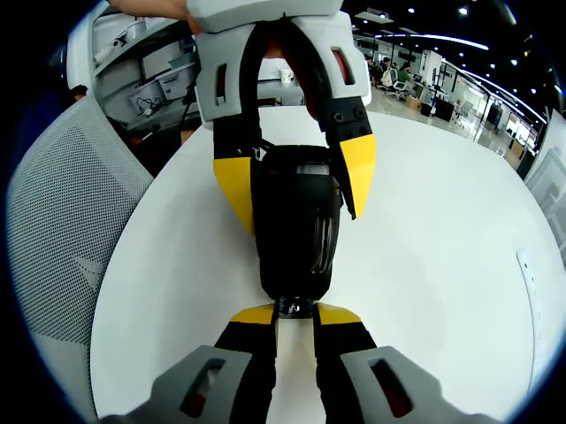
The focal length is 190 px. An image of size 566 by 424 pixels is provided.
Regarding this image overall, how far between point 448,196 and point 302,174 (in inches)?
9.74

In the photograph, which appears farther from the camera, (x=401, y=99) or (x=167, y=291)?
(x=401, y=99)

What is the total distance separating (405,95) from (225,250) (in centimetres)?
564.0

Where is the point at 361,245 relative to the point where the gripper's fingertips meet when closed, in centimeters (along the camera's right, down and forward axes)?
(5.8, -3.7, 3.0)

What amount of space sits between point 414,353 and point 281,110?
18.51 inches

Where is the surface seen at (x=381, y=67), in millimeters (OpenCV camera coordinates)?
(2620, -4295, 3626)

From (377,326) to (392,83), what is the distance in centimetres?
581.1

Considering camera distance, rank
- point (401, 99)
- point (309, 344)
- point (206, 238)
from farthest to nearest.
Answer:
1. point (401, 99)
2. point (206, 238)
3. point (309, 344)

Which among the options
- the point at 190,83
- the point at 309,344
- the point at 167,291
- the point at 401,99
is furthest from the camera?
the point at 401,99

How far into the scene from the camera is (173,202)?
0.642 feet

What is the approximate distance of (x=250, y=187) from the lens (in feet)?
0.319

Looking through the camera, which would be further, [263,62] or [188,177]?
[263,62]

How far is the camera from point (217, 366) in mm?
49

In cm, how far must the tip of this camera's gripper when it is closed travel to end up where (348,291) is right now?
4.0

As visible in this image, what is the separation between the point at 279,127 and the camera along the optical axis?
31.6cm

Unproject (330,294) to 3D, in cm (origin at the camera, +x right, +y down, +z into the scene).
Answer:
(3.0, 5.8, 12.9)

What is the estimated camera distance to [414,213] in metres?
0.179

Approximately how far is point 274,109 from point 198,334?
0.443m

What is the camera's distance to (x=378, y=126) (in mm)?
334

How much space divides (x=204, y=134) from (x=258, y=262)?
0.985ft

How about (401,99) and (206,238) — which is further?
(401,99)

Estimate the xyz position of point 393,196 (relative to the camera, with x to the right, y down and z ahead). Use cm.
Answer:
(12.0, -2.4, 19.5)

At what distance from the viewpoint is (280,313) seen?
10.5cm

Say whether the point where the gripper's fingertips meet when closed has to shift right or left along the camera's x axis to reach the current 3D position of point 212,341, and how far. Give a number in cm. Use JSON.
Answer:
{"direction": "left", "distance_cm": 5.9}

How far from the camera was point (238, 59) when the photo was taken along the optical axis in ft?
0.232

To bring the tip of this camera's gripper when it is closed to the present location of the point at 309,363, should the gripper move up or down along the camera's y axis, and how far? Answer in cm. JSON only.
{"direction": "down", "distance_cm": 3.5}

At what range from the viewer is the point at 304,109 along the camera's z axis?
39.3 cm
